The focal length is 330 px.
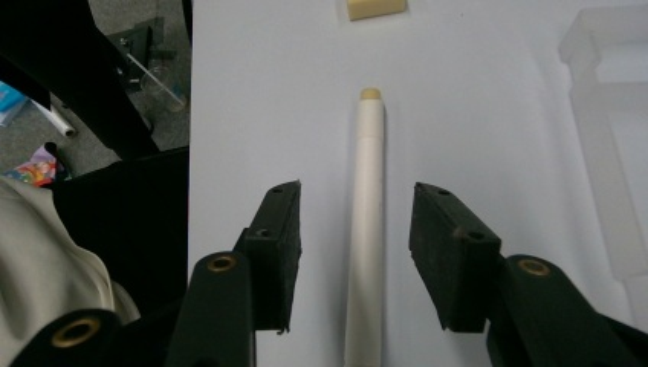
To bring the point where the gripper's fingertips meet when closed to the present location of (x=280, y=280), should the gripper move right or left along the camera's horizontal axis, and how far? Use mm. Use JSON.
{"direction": "left", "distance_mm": 18}

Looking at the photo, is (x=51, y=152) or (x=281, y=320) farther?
(x=51, y=152)

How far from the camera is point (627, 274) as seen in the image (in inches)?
4.84

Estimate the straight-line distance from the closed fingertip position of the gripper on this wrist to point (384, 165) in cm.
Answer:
5.0

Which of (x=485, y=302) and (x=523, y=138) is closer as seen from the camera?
(x=485, y=302)

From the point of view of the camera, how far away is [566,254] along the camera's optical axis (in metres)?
0.129

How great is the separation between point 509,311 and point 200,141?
0.161m

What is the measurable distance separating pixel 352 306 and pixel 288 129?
0.094 m

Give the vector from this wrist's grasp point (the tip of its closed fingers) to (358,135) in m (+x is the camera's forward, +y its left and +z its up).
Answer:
(0.043, -0.007, 0.029)

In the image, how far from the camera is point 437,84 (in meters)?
0.170

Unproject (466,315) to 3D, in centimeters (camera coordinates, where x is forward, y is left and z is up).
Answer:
(7.2, -3.1, -2.9)

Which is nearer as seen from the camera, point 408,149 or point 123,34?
point 408,149

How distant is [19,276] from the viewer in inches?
8.53

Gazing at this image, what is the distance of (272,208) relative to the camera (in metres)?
0.086

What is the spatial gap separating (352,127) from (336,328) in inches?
3.67

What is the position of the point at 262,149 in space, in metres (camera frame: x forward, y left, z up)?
(0.171, 0.032, 0.018)

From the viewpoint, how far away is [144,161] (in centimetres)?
32.2

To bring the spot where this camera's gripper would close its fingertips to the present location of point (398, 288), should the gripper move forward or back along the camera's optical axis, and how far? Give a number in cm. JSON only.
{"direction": "forward", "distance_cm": 2.2}

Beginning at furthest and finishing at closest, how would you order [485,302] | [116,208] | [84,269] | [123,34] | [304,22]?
1. [123,34]
2. [116,208]
3. [84,269]
4. [304,22]
5. [485,302]

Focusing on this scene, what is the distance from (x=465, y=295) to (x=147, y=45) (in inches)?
57.41

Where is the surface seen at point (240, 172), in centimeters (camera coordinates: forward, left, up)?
(16.7, 4.2, 0.6)

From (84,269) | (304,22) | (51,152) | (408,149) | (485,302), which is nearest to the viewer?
(485,302)

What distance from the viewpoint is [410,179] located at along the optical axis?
15.2cm

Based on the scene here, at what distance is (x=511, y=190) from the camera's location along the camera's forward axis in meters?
0.143

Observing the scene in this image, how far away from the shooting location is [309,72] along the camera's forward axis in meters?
0.186

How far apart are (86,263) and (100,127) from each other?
0.233m

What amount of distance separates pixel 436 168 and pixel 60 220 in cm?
28.6
